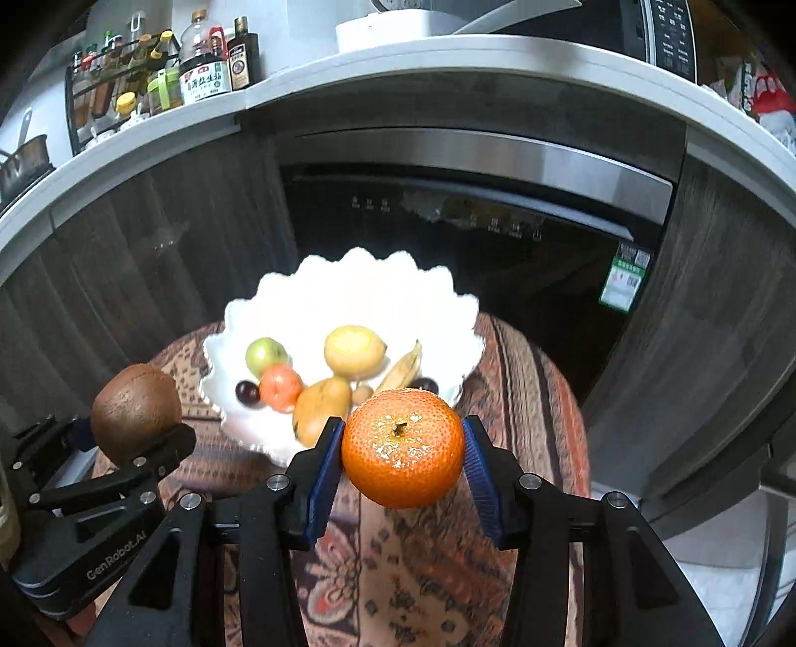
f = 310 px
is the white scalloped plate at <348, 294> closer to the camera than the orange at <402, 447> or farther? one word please farther
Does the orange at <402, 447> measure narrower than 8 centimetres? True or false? true
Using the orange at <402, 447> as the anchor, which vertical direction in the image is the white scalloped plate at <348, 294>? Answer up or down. up
